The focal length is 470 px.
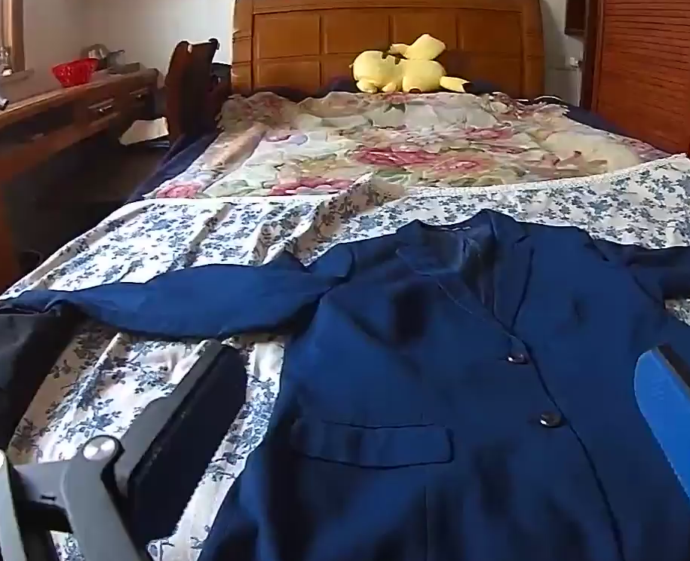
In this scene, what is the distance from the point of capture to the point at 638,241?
644mm

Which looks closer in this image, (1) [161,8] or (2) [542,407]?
(2) [542,407]

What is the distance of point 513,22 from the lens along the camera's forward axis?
5.853ft

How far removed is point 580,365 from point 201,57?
4.995ft

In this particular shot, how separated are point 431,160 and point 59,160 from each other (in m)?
1.313

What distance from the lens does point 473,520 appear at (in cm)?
27.9

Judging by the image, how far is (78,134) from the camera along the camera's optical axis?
4.568 feet

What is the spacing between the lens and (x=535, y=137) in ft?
4.196

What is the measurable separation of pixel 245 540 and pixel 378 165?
0.982m

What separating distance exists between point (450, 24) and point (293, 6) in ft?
2.349

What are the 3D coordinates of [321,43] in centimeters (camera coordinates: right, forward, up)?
(-13.7, 183.8, 101.8)

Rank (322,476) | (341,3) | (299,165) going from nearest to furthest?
(322,476) < (299,165) < (341,3)

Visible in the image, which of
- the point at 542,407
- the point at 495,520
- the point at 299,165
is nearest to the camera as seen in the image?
the point at 495,520

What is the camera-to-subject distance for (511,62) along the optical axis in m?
1.840

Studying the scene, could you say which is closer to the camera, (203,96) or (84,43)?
(203,96)

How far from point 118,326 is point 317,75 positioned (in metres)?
1.655

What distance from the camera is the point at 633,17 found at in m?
1.202

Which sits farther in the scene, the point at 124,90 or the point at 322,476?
the point at 124,90

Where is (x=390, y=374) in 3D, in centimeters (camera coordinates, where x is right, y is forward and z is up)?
(4.0, 43.2, -8.9)

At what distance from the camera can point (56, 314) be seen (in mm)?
498

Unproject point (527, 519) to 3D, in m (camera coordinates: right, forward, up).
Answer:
(0.116, 0.275, -0.171)

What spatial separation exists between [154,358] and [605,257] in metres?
0.605

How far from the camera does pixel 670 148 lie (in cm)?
114.7
